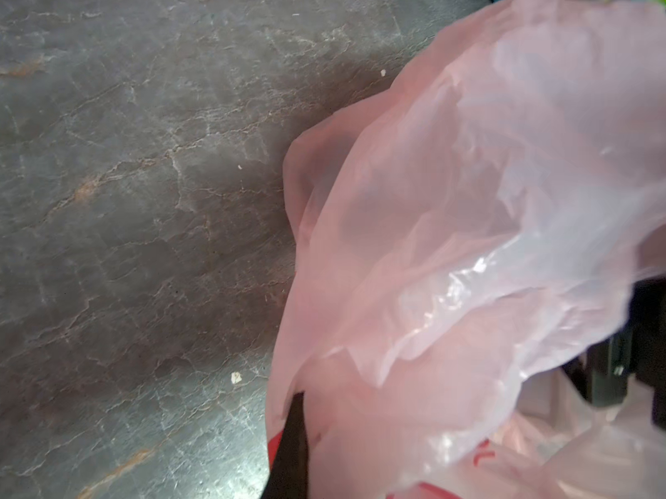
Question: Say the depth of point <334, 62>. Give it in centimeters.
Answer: 26.6 cm.

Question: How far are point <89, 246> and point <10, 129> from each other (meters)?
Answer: The distance is about 0.098 m.

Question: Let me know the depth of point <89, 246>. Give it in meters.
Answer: 0.177 m.

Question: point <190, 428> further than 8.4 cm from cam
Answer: yes

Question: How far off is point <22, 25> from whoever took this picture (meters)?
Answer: Around 0.191 m.

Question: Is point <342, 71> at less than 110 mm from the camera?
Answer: no

